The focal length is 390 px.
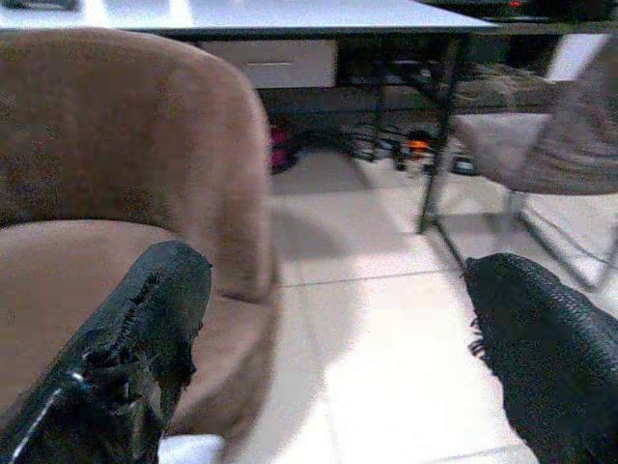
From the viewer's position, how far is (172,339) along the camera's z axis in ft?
0.248

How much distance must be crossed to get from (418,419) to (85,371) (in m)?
0.969

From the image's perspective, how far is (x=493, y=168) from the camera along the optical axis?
3.397ft

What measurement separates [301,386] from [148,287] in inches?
37.34

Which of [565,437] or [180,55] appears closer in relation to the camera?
[565,437]

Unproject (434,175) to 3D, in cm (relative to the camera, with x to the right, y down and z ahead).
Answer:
(41.6, -17.6, 130.6)

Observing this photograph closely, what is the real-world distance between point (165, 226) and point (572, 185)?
0.948 m

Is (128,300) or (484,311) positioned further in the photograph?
(484,311)

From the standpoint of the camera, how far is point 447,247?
136.2 centimetres

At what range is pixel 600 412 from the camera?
0.204 feet

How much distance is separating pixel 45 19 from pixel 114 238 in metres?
0.555

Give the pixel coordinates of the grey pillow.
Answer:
[188,449]

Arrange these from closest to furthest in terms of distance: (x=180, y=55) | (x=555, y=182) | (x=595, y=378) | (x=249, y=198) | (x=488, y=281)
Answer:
(x=595, y=378), (x=488, y=281), (x=249, y=198), (x=180, y=55), (x=555, y=182)

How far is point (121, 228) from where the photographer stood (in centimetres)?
82.1

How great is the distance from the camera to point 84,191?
0.813 metres

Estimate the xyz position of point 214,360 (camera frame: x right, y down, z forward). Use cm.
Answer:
(-14.2, 19.8, 58.5)

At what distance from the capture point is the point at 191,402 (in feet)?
1.762

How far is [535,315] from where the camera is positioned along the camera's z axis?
0.252ft
